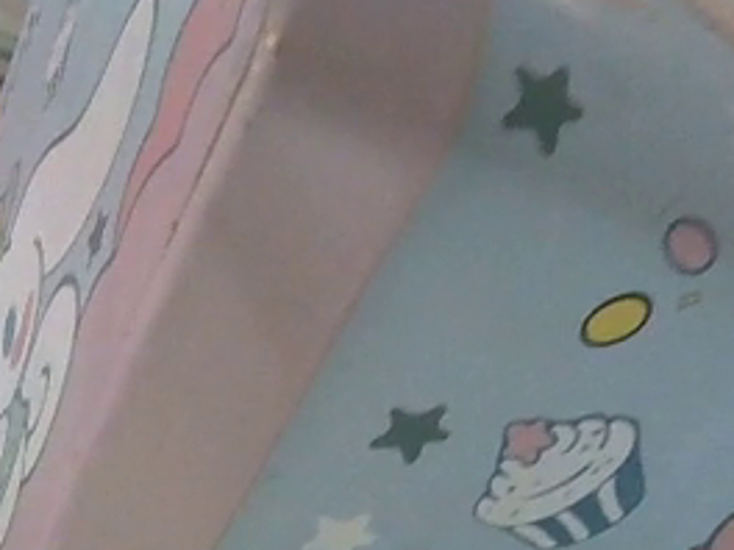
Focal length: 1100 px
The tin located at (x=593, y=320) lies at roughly 3.8 in from the camera.
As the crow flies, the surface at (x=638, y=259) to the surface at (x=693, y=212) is 0.2 in.
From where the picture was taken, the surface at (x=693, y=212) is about 3.7 in away.
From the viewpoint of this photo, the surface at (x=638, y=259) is 3.7 in away.
